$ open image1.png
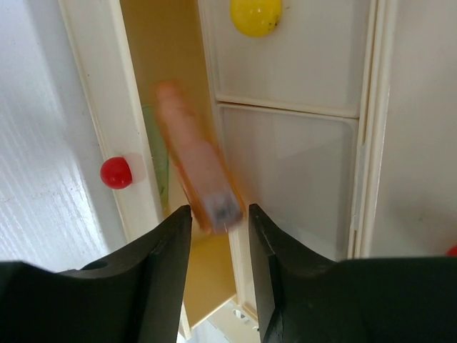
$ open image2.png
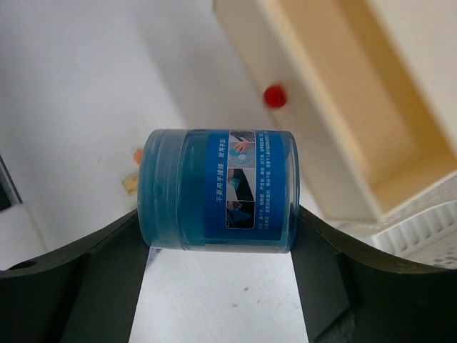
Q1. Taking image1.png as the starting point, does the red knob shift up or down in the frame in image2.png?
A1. up

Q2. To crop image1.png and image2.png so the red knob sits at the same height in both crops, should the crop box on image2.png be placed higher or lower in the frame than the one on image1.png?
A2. higher

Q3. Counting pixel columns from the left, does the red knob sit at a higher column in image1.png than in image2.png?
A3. no

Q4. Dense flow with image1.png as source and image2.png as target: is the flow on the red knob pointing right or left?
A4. right

